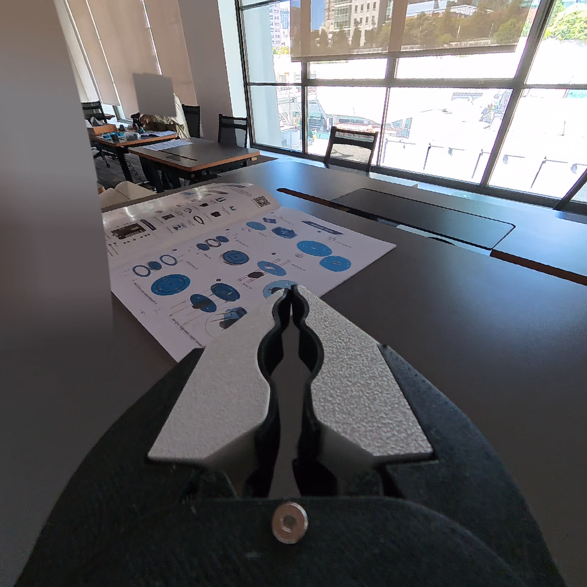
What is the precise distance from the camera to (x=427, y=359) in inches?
8.80

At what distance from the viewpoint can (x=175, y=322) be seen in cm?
26.8

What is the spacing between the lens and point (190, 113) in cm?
443.4

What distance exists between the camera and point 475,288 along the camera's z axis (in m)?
0.30

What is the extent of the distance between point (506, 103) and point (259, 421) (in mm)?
3678

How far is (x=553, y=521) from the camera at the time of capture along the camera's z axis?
136 millimetres

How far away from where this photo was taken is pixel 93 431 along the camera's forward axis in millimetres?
183

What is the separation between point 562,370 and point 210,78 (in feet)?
19.04

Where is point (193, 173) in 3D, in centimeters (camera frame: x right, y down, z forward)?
(-85.6, -100.3, 265.4)

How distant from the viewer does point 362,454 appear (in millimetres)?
62

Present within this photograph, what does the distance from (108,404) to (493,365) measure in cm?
27.7

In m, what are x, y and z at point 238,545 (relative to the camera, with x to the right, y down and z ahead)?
(-0.009, 0.041, 0.044)

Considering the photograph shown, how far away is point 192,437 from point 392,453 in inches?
1.77

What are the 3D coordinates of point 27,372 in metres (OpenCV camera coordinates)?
(-0.204, 0.063, 0.225)

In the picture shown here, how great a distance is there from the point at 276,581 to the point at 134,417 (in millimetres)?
49

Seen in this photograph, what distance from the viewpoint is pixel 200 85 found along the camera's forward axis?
5.01 metres

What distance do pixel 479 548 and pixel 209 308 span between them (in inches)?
10.41

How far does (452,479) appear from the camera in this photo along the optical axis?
57 millimetres
